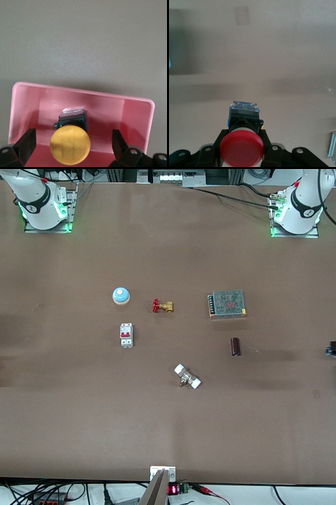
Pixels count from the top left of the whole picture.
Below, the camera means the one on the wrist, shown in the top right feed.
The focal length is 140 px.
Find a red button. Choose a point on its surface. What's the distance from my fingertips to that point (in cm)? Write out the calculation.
Where the fingertips would meet: at (243, 137), depth ≈ 16.4 cm
Red button: at (241, 148), depth ≈ 11.4 cm
Ahead = object depth - fingertip depth = 11.4 - 16.4 = -5.0 cm
Right of the fingertips ≈ 0.1 cm
Down from the fingertips ≈ -0.9 cm
Total distance = √(ahead² + right² + down²) = √((-5.0)² + 0.1² + (-0.9)²) = 5.1 cm
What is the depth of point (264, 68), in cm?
27.7
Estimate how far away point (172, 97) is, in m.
0.28
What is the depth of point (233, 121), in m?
0.15
